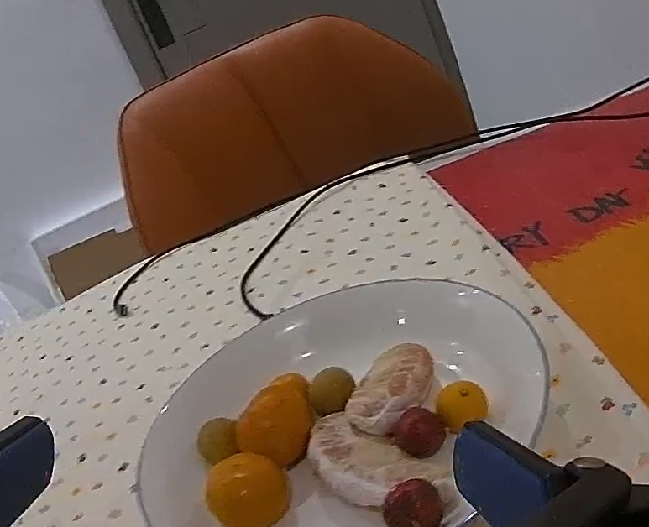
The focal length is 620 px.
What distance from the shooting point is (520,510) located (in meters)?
0.101

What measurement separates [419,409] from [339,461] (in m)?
0.045

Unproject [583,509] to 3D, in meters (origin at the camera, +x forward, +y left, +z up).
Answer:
(0.076, -0.036, -0.033)

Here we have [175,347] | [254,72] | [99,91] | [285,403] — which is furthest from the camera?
[99,91]

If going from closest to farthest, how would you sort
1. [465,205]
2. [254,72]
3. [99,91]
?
[465,205] → [254,72] → [99,91]

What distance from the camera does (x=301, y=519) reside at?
281 millimetres

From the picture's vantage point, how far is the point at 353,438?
0.296 m

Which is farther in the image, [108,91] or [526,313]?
[108,91]

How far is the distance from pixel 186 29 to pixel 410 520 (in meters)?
1.662

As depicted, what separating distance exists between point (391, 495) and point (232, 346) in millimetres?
165

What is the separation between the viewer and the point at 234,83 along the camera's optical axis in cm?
80.8

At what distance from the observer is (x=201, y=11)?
1.638 m

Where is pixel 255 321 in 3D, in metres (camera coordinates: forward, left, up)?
(0.467, 0.051, -0.044)

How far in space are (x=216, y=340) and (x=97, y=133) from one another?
4.764ft

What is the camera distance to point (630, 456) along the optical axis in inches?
9.63

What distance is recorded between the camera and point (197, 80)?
796mm

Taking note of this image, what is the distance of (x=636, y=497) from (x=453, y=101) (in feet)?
2.601

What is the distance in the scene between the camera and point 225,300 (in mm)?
517

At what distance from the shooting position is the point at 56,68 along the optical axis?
1623mm

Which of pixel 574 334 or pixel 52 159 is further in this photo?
pixel 52 159

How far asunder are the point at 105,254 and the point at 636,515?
184.6 cm

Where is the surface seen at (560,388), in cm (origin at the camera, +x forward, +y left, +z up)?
(29.7, -12.0, -6.2)

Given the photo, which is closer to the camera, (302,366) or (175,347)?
(302,366)
